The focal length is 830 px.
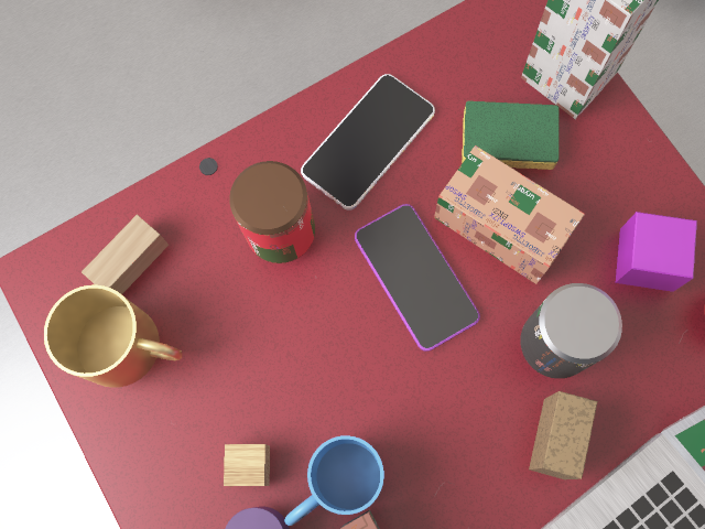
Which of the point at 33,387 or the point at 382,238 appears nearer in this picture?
the point at 382,238

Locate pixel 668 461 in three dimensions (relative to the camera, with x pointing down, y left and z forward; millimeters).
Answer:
(190, -305, 802)

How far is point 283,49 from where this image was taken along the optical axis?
1.783 metres

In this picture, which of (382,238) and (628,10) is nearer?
(628,10)

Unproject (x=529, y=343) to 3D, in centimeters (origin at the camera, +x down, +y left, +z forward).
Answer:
(7.6, -17.1, 80.0)

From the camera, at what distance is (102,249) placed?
0.848 m

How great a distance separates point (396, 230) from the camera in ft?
2.870

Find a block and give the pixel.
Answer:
[126,256]

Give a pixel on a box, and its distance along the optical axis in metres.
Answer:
(563, 435), 0.752 metres

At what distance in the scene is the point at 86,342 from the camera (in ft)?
2.814

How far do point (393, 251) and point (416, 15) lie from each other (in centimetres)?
106.8

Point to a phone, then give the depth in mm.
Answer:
(416, 277), 861 mm

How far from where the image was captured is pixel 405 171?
0.901 m

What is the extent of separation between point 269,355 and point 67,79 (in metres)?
1.172

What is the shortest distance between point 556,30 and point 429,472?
449 mm

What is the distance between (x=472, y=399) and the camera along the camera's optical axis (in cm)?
83.5

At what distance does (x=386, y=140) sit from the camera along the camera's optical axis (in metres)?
0.902

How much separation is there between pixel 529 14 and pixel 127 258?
0.523 metres

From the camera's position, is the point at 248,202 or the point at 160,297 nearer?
the point at 248,202

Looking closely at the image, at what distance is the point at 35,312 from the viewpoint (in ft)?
2.860
